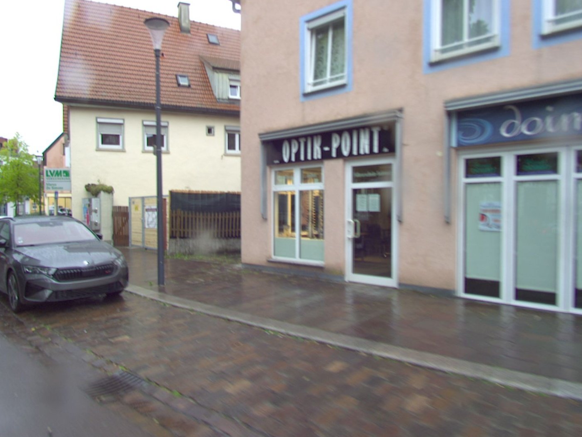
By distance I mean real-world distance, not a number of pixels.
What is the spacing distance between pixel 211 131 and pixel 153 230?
7645 millimetres

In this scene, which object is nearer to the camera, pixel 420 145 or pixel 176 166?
pixel 420 145

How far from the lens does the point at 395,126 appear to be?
24.0 ft

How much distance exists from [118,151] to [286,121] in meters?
10.6

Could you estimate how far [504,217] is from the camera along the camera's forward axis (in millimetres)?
6533

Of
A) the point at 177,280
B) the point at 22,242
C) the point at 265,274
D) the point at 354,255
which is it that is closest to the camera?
the point at 22,242

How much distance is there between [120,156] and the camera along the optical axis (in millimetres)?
16725

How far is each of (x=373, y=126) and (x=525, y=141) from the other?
237cm

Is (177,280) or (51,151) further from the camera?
(51,151)

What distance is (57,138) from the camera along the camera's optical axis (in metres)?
49.1

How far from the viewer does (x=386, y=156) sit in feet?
24.8

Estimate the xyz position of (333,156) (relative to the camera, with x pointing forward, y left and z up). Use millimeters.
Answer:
(8141, -796, 1161)

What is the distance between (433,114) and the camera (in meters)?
6.94

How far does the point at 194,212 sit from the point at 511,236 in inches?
354

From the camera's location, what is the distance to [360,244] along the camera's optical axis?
8.06 meters

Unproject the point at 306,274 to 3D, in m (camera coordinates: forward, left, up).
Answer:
(8.55, -0.30, -1.10)

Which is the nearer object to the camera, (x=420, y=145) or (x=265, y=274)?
(x=420, y=145)

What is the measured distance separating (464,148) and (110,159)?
14.2 m

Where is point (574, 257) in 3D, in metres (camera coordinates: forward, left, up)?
(6.01, -3.75, -0.50)

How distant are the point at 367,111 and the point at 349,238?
2.28m

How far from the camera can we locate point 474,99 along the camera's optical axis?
251 inches

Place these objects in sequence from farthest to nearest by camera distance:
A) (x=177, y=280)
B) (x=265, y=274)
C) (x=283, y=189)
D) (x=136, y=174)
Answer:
1. (x=136, y=174)
2. (x=177, y=280)
3. (x=283, y=189)
4. (x=265, y=274)

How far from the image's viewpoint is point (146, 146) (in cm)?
1723
